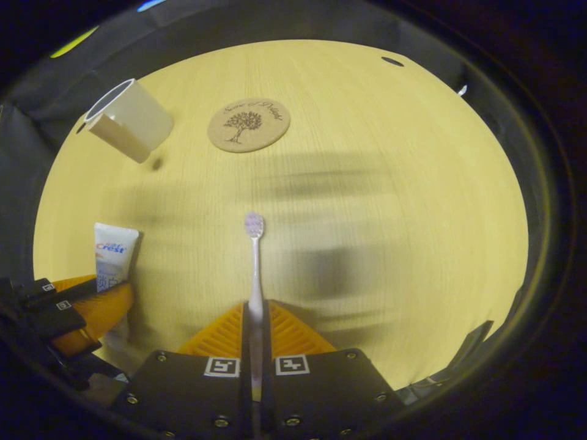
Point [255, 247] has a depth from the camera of 6.0 inches.
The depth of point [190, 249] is 6.2 inches.
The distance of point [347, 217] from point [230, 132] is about 6.1 inches.
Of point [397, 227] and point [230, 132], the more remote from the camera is point [230, 132].
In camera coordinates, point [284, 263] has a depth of 6.0 inches.
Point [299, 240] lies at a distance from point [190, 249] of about 3.8 inches.
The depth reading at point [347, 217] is 6.4 inches.
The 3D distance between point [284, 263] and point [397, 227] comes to 4.2 inches.
